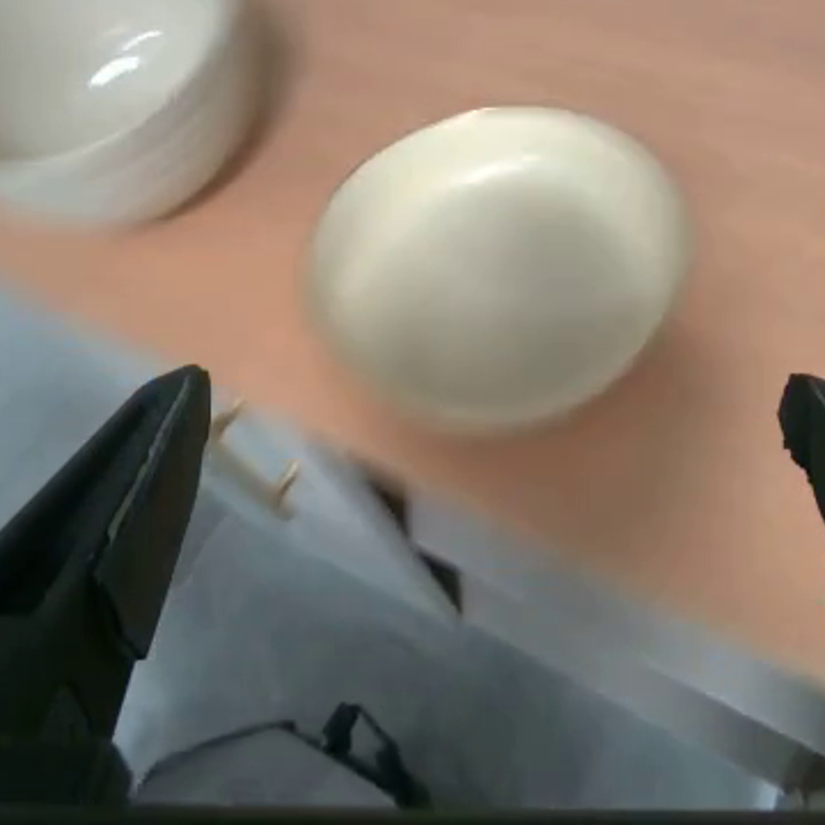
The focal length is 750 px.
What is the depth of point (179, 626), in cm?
108.1
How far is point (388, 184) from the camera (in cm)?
29.9
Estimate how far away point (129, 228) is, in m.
0.33
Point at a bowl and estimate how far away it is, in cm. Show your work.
Pixel: (503, 241)
Edge pixels: (383, 392), (614, 128)
Size in pixels = √((614 - 383)² + (392 - 128)²) = 351 px
Physical size ≈ 13.7 cm
Depth = focal length × physical size / size in pixels = 750 × 13.7 / 351 = 29.3 cm
